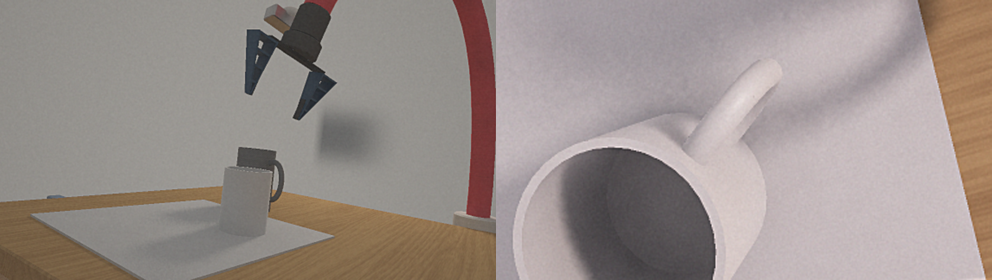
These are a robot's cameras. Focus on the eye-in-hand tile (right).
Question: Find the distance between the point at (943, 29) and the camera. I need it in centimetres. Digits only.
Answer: 31

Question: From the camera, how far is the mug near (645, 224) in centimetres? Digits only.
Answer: 34

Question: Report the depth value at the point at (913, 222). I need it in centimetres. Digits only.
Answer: 32

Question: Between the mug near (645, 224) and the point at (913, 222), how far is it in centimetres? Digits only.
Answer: 10

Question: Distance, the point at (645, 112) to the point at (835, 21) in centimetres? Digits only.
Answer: 8

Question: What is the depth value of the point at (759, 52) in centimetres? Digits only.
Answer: 32

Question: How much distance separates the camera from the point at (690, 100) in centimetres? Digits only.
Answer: 33

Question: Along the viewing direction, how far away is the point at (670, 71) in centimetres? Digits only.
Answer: 33

